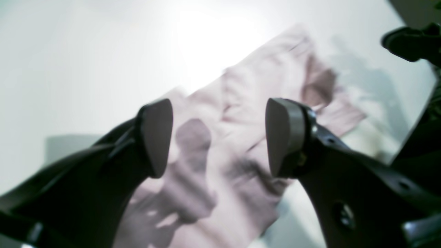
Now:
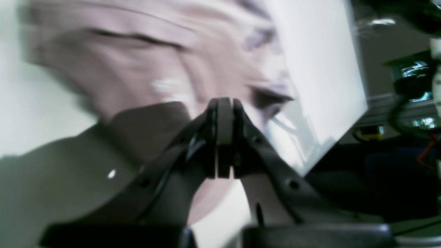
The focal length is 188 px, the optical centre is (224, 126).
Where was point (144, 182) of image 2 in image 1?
on the gripper
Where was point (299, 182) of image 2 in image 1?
on the gripper
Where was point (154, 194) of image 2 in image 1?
on the gripper
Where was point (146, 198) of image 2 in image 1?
on the gripper
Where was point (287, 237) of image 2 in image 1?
on the gripper
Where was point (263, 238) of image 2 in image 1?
on the gripper
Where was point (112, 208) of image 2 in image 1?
on the gripper
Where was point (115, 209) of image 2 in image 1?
on the gripper
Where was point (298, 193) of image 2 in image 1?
on the gripper
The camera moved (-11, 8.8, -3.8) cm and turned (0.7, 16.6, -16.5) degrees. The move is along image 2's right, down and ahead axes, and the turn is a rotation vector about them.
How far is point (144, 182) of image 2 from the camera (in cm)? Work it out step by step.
In image 1: it moves with the camera, so can't triangulate
Depth by eye ~ 6.3 cm
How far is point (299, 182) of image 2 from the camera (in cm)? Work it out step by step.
In image 1: it moves with the camera, so can't triangulate
Depth by eye ~ 6.4 cm
